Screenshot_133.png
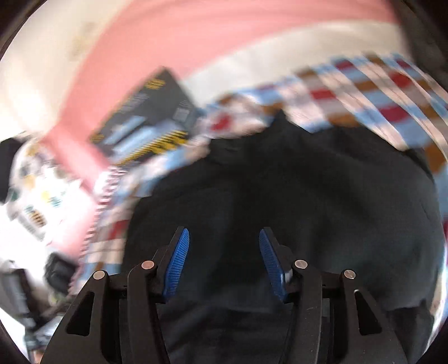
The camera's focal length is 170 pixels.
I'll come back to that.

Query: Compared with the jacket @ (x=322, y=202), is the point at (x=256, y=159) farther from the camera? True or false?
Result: true
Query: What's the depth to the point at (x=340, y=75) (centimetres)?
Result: 36.7
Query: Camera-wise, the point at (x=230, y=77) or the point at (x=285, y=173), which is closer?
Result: point at (x=285, y=173)
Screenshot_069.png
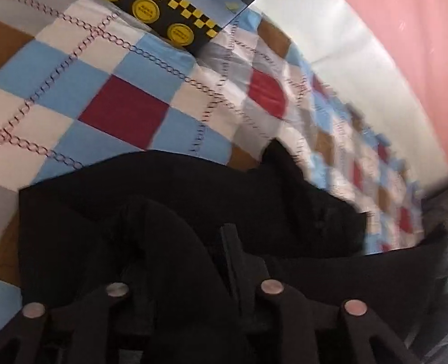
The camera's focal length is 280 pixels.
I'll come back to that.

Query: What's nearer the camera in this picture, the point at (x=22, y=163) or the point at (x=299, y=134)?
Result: point at (x=22, y=163)
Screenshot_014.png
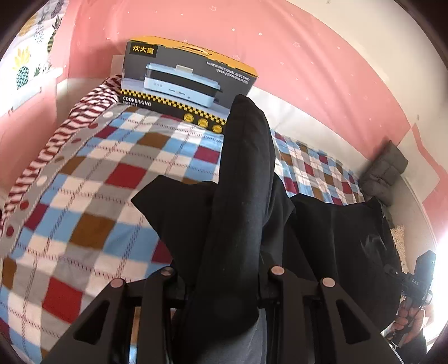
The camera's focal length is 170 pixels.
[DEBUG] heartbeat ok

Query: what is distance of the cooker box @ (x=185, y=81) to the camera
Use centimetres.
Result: 44.3
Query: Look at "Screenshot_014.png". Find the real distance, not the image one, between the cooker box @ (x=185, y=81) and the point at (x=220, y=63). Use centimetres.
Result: 12.6
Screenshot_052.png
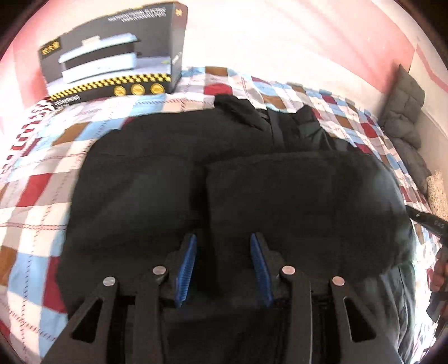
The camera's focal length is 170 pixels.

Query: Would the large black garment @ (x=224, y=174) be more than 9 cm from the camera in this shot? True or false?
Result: true
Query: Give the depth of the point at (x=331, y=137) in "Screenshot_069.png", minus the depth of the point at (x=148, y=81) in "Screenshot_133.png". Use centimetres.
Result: 11.9
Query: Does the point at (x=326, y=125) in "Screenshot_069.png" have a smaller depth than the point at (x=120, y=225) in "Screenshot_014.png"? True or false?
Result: false
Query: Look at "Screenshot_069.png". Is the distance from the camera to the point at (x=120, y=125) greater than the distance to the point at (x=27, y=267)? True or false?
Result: true
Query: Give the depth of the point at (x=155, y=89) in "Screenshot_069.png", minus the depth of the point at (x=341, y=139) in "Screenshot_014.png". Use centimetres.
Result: -49.0
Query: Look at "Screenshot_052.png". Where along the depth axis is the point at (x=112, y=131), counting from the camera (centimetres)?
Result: 16.4
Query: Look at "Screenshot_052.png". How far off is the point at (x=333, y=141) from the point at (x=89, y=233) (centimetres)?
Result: 37.4
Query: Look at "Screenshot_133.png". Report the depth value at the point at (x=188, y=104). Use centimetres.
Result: 54.3
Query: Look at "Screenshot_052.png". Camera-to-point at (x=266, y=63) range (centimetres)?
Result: 47.3
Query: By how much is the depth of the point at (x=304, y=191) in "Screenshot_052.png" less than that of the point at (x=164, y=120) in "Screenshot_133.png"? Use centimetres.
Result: 35.8
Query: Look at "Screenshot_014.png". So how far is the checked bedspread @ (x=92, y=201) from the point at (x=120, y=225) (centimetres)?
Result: 7.7
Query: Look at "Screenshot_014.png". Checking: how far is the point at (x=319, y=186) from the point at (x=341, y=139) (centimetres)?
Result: 37.8
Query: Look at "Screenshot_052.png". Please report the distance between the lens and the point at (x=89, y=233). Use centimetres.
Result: 10.7
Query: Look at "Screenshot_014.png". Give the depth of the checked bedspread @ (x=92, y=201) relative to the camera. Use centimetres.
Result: 26.6
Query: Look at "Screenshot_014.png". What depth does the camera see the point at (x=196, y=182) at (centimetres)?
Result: 41.8
